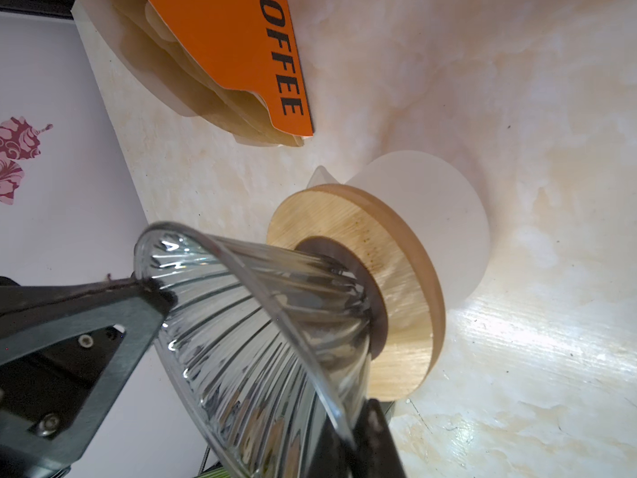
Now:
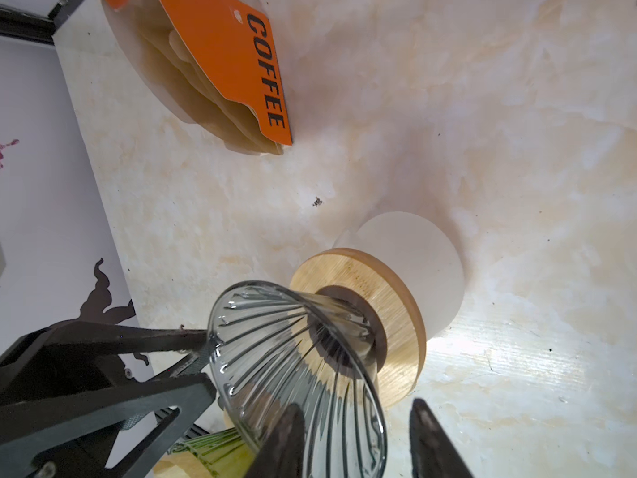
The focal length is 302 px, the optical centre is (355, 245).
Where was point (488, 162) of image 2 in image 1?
[583, 169]
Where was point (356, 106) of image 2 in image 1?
[391, 86]
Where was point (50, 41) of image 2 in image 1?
[69, 16]
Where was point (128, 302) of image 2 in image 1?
hidden
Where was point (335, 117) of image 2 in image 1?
[365, 101]
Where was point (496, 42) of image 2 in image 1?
out of view
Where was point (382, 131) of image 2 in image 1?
[426, 121]
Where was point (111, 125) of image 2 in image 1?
[133, 107]
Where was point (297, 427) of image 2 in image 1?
on the gripper
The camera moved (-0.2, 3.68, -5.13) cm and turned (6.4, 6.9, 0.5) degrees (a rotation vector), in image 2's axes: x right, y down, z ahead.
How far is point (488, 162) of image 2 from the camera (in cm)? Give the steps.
Same point in image 1: (583, 169)
Lens distortion: small
With the camera's turn undone = (583, 169) rotated by (-6.4, -6.9, -0.5) degrees = (526, 207)
Disparity in y = 207 − 162 = 45 px
Pixels from centre = 207 − 245 = -38 px
Depth = (focal length × move down − pixels from centre × move ahead) / disparity = (302 × 3.68 − (-38) × (-5.13)) / 45 = (1111.36 − 194.94) / 45 = 916.42 / 45 = 20.4 cm
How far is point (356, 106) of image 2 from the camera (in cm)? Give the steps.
Same point in image 1: (391, 86)
Lens distortion: small, but non-square pixels can throw off triangulation
Estimated depth ≈ 25.4 cm
